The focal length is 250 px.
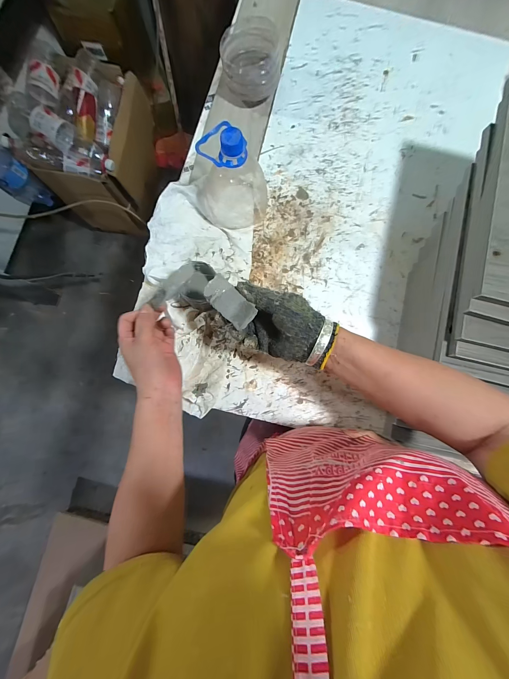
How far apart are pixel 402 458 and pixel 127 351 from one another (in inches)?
12.32

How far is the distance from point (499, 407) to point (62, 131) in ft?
4.27

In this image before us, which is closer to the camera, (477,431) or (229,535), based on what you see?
(229,535)

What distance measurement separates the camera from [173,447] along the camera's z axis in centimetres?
31.5

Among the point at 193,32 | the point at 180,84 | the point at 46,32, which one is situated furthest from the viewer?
the point at 180,84

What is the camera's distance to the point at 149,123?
1124mm

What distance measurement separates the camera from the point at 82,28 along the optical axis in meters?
0.91

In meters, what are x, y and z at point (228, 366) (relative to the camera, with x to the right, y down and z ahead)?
(-0.043, 0.045, 0.426)

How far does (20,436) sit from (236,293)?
1.82 metres

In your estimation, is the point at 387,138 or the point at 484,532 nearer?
the point at 484,532

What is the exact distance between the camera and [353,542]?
180 mm

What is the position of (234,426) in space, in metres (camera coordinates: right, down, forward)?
(-0.105, 0.465, 1.360)

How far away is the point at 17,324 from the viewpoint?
1349 mm

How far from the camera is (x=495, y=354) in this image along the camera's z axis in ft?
1.06

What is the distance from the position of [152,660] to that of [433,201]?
67.9 cm

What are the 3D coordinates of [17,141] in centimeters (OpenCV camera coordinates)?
(-82.9, -69.2, 88.9)

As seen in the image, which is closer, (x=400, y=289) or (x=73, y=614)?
(x=73, y=614)

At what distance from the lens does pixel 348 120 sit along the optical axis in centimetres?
48.3

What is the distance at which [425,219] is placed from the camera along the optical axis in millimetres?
471

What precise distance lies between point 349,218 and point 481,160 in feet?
0.60

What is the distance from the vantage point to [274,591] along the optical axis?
0.529 ft

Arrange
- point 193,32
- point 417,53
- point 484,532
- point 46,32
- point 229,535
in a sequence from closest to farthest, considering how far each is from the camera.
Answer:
point 484,532 < point 229,535 < point 417,53 < point 46,32 < point 193,32

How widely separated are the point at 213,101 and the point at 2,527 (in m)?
2.02
